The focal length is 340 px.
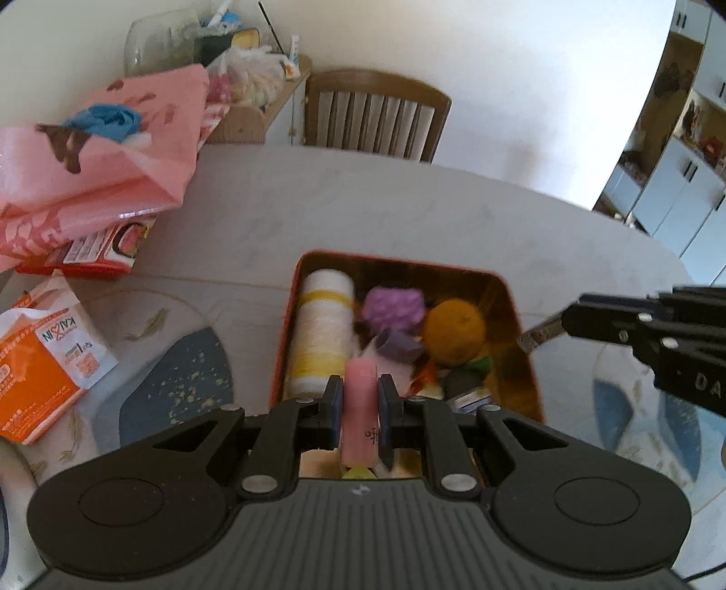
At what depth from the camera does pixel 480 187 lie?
1.684ft

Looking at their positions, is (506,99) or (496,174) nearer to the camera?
(506,99)

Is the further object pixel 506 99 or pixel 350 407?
pixel 506 99

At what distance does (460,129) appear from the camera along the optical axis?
1.059 metres

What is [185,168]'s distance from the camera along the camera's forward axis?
238 mm

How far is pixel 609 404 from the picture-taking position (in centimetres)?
28.3

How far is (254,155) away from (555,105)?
1097 mm

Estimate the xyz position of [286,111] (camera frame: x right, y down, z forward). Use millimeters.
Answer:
(-162, -423, 657)

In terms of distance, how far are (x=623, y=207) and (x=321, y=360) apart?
3.162 metres

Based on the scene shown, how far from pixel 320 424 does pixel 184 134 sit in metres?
0.317

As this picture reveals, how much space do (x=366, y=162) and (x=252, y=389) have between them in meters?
0.398

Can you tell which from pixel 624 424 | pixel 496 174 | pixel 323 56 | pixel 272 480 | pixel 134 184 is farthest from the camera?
pixel 496 174

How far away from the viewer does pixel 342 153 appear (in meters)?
0.519

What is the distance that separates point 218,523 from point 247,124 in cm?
58.6

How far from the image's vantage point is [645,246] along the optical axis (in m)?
0.531

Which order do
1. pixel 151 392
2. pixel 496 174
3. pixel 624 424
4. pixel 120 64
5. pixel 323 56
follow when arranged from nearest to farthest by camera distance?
pixel 151 392 < pixel 624 424 < pixel 120 64 < pixel 323 56 < pixel 496 174

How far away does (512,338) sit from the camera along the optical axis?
262mm

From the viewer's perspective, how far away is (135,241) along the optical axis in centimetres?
21.2

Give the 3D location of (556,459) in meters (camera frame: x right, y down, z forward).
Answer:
(0.044, 0.035, 0.060)

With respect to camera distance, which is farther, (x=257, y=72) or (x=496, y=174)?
(x=496, y=174)

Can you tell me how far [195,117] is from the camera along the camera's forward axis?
0.299 metres

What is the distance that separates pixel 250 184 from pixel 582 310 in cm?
42.5

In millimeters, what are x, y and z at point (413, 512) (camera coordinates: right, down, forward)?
(10, 37, 51)
